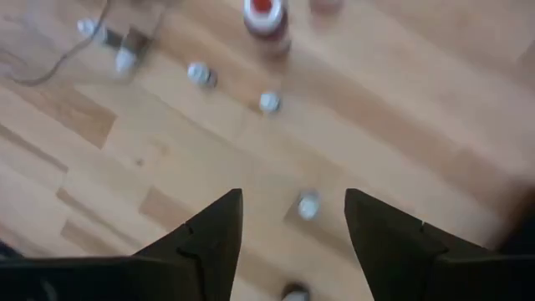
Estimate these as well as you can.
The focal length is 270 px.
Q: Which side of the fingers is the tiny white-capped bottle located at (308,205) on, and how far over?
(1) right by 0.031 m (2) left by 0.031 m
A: 1
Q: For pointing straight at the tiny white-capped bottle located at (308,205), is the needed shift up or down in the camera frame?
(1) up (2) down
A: 2
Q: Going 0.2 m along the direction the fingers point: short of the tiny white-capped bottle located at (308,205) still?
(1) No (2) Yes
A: 1
